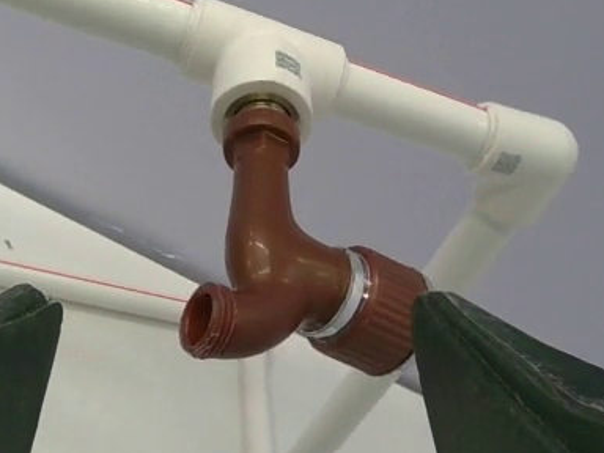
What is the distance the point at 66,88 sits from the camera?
0.622m

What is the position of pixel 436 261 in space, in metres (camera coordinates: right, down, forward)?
(0.066, 0.018, 0.346)

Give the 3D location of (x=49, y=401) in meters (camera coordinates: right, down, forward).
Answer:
(-0.206, 0.143, 0.537)

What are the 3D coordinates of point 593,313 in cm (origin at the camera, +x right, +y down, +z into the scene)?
(26.2, 7.9, 63.5)

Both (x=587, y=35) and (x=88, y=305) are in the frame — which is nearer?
(x=587, y=35)

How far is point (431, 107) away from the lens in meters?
0.291

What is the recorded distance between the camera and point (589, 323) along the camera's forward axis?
0.641 meters

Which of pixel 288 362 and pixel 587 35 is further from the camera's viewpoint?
pixel 288 362

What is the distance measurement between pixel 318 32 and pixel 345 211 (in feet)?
0.544

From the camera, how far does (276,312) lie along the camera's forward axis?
0.185 meters

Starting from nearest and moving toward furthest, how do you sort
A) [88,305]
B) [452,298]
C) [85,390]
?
[452,298]
[85,390]
[88,305]

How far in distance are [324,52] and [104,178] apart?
449mm

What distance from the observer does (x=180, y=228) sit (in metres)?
0.679

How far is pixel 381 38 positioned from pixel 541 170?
0.268 m

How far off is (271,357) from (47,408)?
0.716 ft

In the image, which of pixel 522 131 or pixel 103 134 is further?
pixel 103 134

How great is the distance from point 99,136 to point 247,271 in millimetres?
495

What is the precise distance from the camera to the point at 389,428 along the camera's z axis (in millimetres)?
674

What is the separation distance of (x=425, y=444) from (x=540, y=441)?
0.625 m

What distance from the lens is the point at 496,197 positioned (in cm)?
32.1

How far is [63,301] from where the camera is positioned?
0.616m

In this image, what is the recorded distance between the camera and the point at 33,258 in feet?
2.089

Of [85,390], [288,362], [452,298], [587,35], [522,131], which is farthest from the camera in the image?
[288,362]
